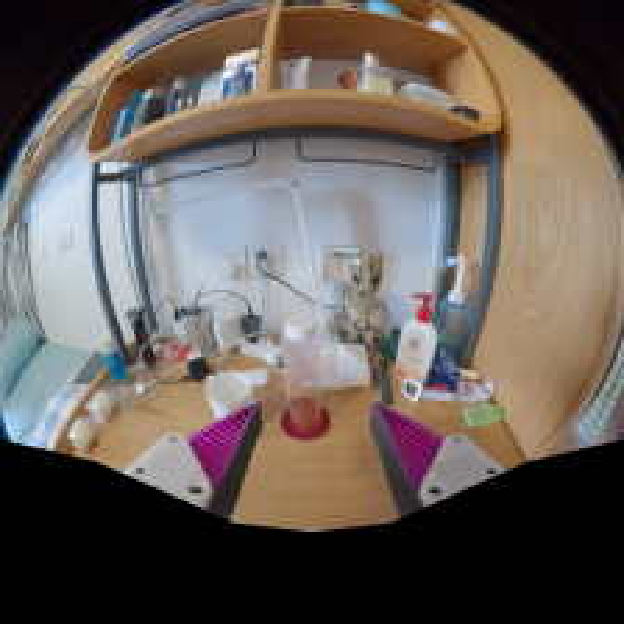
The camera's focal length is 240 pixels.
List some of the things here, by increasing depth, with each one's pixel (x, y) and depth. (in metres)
1. clear plastic bottle: [302, 352], 0.305 m
2. green packet: [488, 413], 0.337 m
3. red round coaster: [288, 427], 0.378 m
4. blue bottle: [107, 346], 0.380 m
5. white cup: [227, 394], 0.383 m
6. white pump bottle: [419, 338], 0.413 m
7. blue box: [441, 383], 0.426 m
8. white tissue pack: [344, 366], 0.458 m
9. blue spray bottle: [452, 313], 0.465 m
10. black power adapter: [199, 369], 0.472 m
11. robot figurine: [363, 318], 0.517 m
12. black power adapter: [252, 321], 0.542 m

